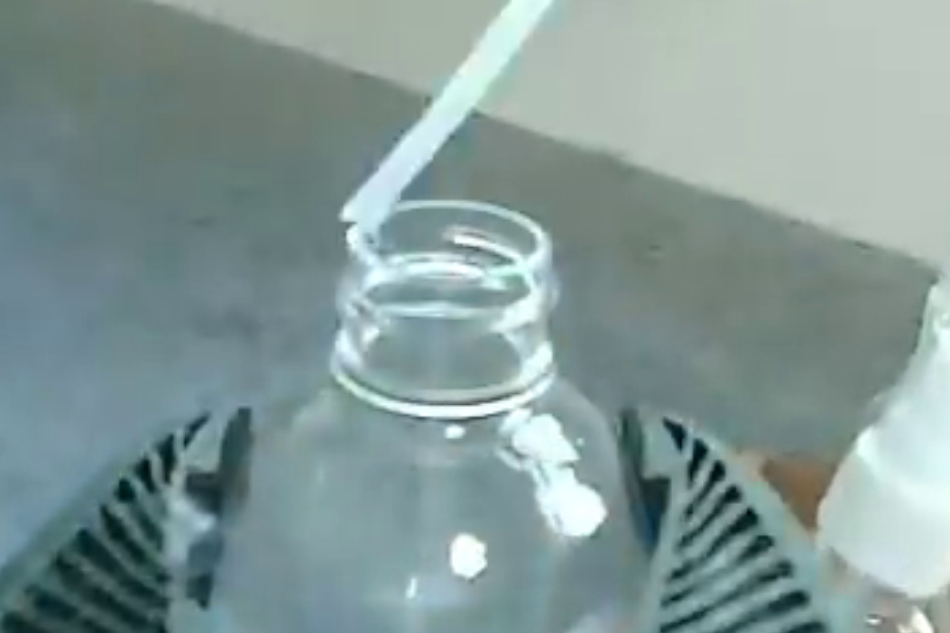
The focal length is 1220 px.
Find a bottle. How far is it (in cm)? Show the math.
Position in the image: (428, 577)
Edge pixels: (219, 523), (636, 532)
Apparent size = √((636 - 219)² + (532 - 523)²) = 417 px
Real size ≈ 3.7 cm
Distance from the camera = focal length × real size / apparent size = 1220 × 3.7 / 417 = 10.8 cm
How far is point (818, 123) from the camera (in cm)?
49.1
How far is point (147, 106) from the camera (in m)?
0.561
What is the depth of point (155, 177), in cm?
50.6
